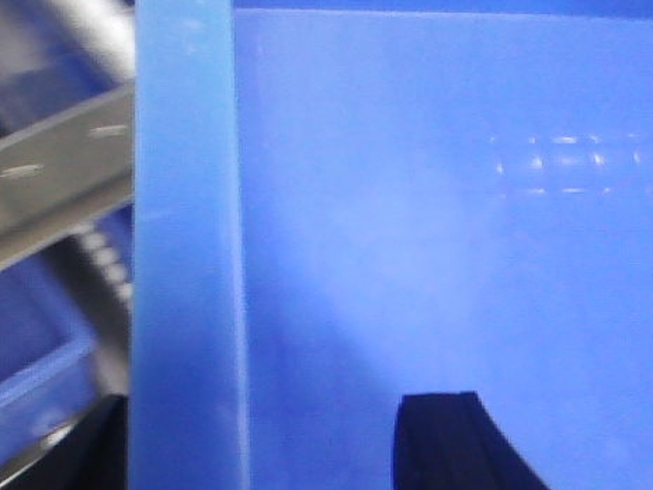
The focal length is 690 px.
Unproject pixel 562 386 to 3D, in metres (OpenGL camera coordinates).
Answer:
(0.089, -0.054, -0.270)

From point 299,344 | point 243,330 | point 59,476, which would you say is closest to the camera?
point 59,476

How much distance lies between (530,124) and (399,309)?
4.20 inches

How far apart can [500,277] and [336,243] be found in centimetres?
6.7

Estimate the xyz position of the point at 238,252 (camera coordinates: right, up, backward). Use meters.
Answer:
(-0.015, -0.001, -0.116)

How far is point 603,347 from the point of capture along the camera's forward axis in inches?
11.02

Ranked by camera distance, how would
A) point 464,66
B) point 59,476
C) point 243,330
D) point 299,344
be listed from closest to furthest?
1. point 59,476
2. point 243,330
3. point 299,344
4. point 464,66

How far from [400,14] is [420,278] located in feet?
0.420

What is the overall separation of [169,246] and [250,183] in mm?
170

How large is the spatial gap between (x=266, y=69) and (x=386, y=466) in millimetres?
171

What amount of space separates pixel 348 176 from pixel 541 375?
108mm

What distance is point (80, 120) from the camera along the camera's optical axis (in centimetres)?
37.3

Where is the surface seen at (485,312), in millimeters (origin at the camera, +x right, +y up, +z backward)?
(62, -26, -276)

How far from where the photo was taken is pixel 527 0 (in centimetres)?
32.6

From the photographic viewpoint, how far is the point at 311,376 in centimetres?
25.3

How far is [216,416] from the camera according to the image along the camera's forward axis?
0.098 metres

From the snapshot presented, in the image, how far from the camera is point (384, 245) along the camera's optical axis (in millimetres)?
281

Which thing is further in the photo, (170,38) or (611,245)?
(611,245)

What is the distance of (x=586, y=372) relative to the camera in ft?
0.899

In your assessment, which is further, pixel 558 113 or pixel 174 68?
pixel 558 113

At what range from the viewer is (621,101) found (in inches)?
12.80

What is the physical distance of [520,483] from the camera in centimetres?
8.6

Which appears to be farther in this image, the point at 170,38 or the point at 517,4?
the point at 517,4
